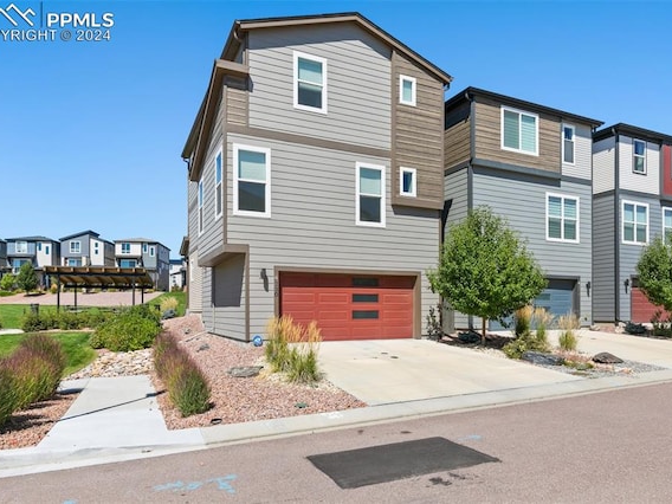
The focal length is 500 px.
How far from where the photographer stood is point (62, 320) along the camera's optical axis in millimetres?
21683

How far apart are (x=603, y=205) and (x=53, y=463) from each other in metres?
23.6

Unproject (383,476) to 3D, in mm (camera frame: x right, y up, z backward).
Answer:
(520, -2431, -5426)

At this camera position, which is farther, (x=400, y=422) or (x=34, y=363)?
(x=34, y=363)

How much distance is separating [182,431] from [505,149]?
16186 millimetres

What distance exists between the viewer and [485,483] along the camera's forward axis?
514cm

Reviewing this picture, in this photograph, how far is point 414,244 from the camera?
661 inches

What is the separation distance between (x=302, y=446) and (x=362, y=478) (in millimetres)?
1429

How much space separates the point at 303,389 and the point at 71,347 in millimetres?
10532

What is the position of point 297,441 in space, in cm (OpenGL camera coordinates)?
(-52, -258, -683)

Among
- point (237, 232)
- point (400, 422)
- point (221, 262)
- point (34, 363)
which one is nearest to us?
point (400, 422)

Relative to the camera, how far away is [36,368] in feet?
30.1

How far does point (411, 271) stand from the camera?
655 inches

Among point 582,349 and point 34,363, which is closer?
point 34,363

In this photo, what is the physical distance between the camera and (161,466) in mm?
5898

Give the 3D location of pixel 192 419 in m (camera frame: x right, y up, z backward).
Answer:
(-2.21, -2.58, -7.75)

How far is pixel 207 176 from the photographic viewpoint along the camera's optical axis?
58.3 ft

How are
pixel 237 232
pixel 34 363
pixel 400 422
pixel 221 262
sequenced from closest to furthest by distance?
1. pixel 400 422
2. pixel 34 363
3. pixel 237 232
4. pixel 221 262

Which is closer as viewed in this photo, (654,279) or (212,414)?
(212,414)

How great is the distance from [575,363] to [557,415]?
534cm

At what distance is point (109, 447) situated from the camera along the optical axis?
6456 mm

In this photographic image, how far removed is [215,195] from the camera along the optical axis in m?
15.6

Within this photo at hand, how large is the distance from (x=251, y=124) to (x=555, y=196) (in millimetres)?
12827
